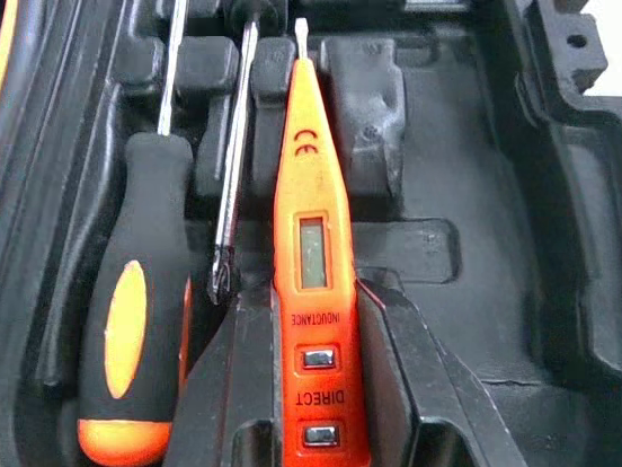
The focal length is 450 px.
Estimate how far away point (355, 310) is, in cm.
8.6
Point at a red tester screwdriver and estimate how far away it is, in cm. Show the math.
Position in the image: (314, 271)
Opposite edges: (275, 253), (351, 249)
Size in pixels = √((351 - 275)² + (253 - 249)²) = 76 px
True size ≈ 1.5 cm
Depth = focal length × true size / size in pixels = 450 × 1.5 / 76 = 8.9 cm
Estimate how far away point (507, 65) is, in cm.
12.5
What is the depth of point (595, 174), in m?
0.106
